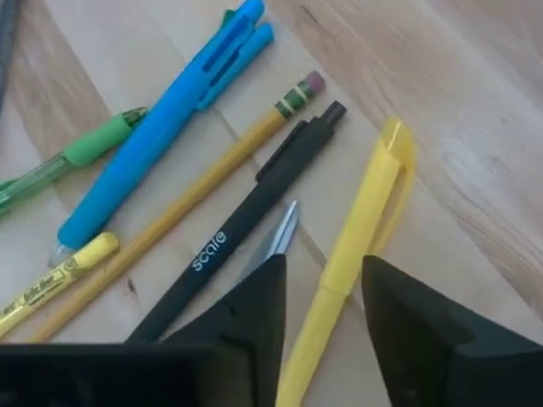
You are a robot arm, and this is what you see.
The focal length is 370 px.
* **nearer of the surface at column 139, row 233 and the surface at column 508, row 300:** the surface at column 508, row 300
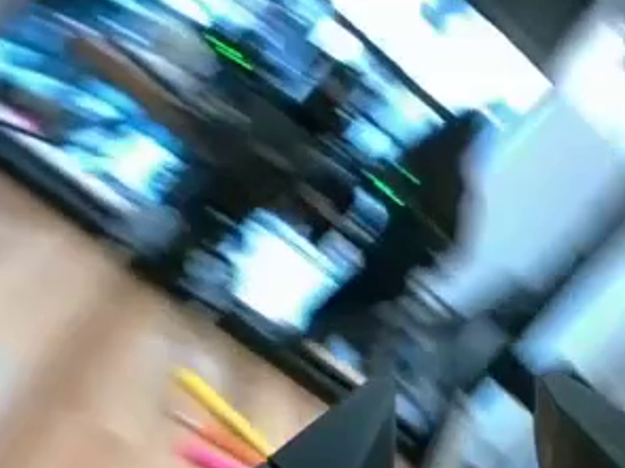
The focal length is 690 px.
* **nearer of the surface at column 554, row 174 and the surface at column 66, row 138:** the surface at column 66, row 138
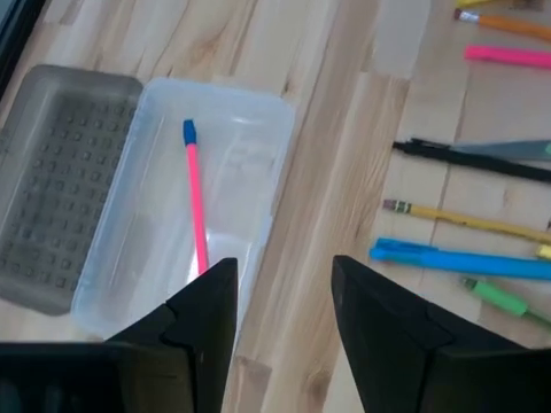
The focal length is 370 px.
* **nearer of the surface at column 218, row 320 and the surface at column 171, row 49:** the surface at column 218, row 320
